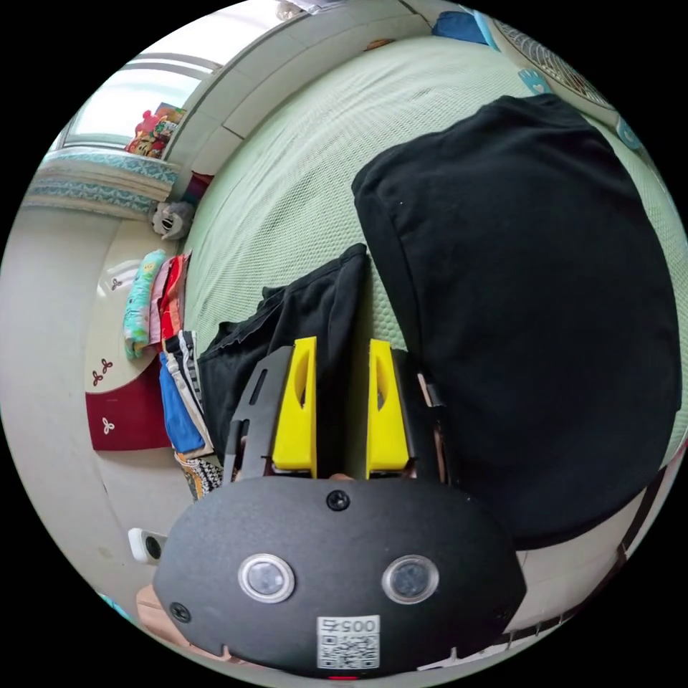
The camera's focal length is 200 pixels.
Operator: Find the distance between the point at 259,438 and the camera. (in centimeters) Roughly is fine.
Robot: 6 cm.
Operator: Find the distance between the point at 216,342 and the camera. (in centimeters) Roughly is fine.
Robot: 40 cm.
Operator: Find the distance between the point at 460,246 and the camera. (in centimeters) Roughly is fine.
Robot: 9 cm.
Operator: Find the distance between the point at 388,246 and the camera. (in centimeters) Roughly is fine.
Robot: 12 cm.
